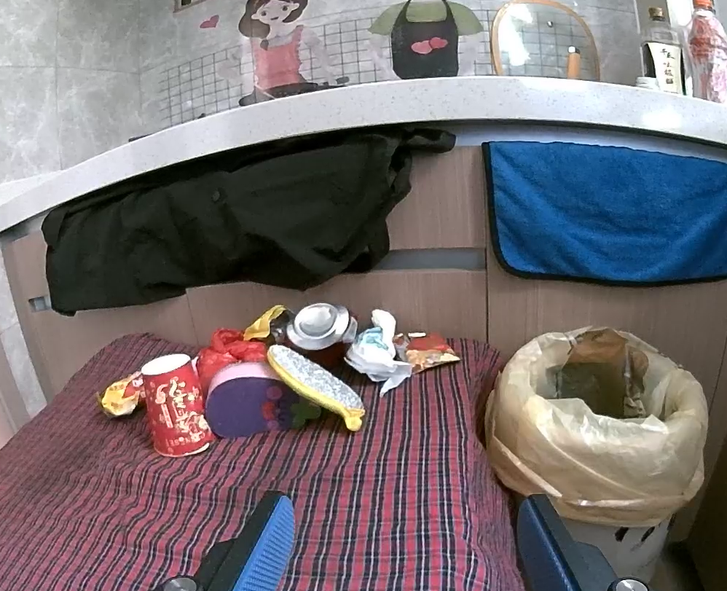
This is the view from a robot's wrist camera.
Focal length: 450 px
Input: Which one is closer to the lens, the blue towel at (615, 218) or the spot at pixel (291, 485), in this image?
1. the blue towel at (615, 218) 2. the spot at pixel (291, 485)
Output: 2
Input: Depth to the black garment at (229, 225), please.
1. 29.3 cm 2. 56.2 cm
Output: 2
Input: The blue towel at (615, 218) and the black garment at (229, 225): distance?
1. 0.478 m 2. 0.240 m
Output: 1
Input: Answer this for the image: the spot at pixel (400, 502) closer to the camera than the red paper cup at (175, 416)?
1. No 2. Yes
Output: 2
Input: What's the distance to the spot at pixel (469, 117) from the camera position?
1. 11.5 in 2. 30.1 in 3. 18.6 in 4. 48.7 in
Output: 3
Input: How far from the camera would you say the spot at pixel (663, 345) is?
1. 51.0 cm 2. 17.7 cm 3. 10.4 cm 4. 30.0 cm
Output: 1
